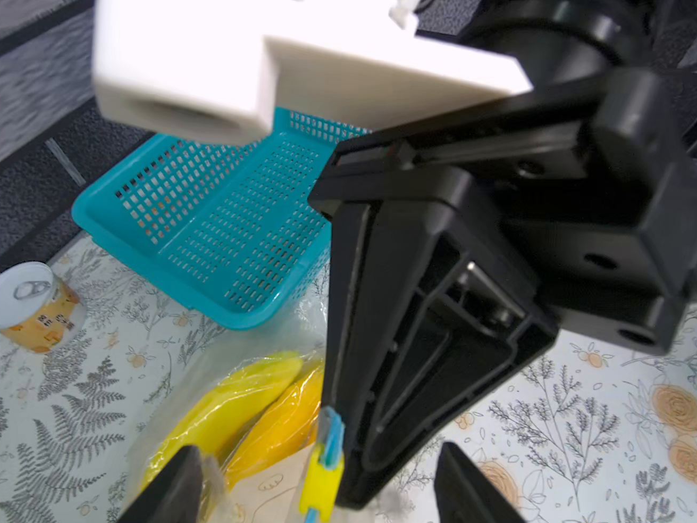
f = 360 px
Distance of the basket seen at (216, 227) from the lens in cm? 45.7 cm
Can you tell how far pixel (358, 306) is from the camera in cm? 9.6 cm
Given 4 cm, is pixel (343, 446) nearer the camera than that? no
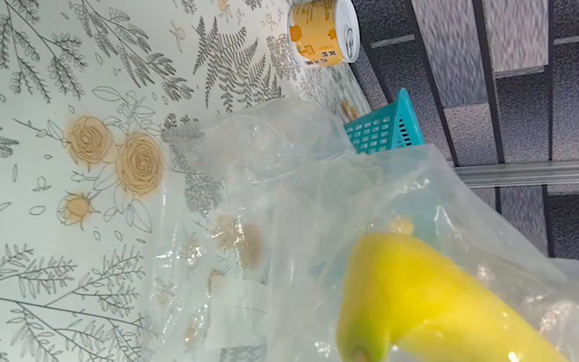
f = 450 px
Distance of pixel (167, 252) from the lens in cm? 33.7 cm
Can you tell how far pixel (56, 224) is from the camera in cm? 26.5 cm
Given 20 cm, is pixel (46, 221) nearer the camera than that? no
